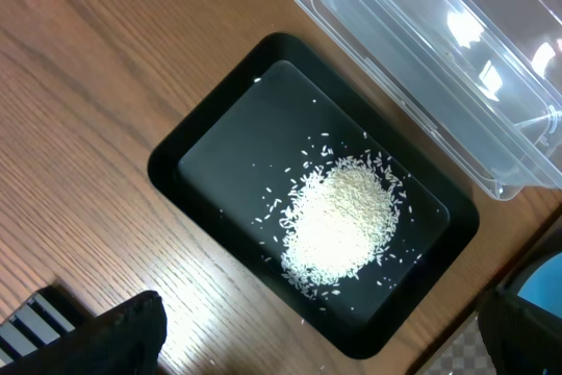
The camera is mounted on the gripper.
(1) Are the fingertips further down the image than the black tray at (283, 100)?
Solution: yes
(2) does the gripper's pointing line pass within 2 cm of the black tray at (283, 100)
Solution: no
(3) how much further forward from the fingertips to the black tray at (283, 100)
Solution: around 11.1 in
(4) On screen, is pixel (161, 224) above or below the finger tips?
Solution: above
